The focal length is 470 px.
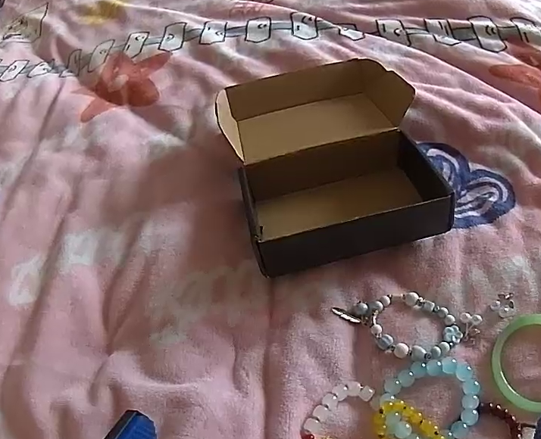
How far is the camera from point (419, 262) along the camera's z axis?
344mm

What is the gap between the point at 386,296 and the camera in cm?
32.9

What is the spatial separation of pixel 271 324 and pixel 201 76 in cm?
34.5

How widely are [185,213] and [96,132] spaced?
0.198 meters

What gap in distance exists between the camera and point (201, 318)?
33.3 centimetres

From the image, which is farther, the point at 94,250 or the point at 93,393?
the point at 94,250

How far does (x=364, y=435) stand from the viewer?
273 mm

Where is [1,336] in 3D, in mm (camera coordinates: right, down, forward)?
(-238, 90, 349)

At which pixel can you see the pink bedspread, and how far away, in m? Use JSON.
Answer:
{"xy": [42, 263], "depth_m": 0.395}

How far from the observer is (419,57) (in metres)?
0.519

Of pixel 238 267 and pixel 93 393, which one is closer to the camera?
pixel 93 393

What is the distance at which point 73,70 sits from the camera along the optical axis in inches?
26.04

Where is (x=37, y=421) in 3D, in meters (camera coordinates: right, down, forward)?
(-0.184, 0.143, 0.299)

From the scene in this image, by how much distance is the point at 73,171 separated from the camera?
47.6cm

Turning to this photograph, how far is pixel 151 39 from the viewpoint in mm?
637

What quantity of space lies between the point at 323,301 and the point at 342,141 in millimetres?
144

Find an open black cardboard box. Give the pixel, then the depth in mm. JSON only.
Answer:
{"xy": [345, 195], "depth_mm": 402}

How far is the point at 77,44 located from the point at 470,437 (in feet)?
2.547

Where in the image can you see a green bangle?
[540,363]
